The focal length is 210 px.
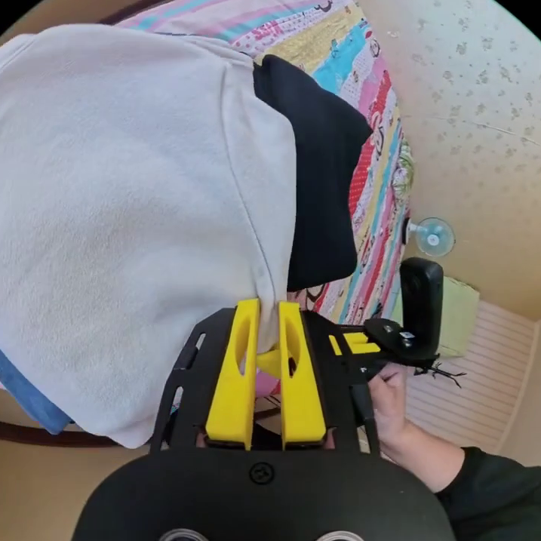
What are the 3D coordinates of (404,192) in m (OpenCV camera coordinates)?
(0.787, -0.497, 1.087)

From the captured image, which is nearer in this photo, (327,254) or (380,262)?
(327,254)

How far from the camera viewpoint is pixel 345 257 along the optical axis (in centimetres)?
35.5

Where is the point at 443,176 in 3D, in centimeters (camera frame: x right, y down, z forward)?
(118.9, -71.5, 113.2)

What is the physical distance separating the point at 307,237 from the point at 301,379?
261 mm

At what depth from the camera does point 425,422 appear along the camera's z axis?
1720 millimetres

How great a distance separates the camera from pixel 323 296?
2.052 feet

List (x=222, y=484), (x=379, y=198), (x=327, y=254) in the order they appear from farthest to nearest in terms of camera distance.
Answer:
(x=379, y=198) → (x=327, y=254) → (x=222, y=484)

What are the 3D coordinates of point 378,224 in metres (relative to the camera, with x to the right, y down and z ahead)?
(0.512, -0.235, 0.940)

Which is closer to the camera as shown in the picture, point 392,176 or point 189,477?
point 189,477

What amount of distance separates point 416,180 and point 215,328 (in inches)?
70.66

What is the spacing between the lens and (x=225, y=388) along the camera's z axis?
0.07m

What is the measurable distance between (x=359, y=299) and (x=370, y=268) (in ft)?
0.57

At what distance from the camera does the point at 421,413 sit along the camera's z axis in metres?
1.80

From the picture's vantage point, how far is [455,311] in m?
1.92

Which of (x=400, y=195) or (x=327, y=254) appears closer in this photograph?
(x=327, y=254)

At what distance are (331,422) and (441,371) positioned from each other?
292.6cm

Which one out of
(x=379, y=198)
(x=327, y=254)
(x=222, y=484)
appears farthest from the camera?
(x=379, y=198)

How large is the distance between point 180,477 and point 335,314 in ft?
2.53

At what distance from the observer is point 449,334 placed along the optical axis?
187.5cm

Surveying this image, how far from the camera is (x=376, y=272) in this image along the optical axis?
3.713 ft

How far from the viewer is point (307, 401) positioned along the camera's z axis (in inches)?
2.51

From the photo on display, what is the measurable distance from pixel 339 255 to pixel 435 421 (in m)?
2.95
